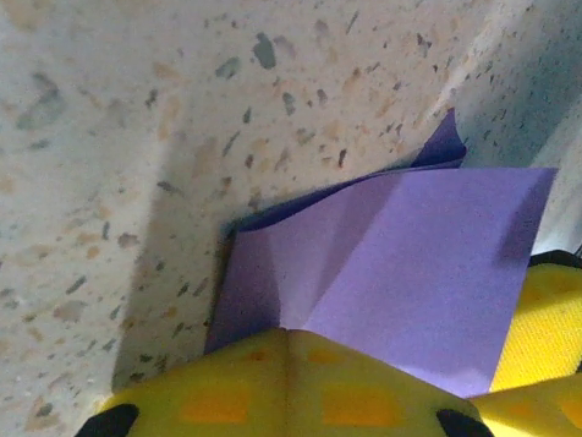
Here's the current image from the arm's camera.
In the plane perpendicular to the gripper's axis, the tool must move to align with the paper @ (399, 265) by 3 centimeters to the right and 1 centimeter up.
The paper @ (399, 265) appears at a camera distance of 11 centimeters.
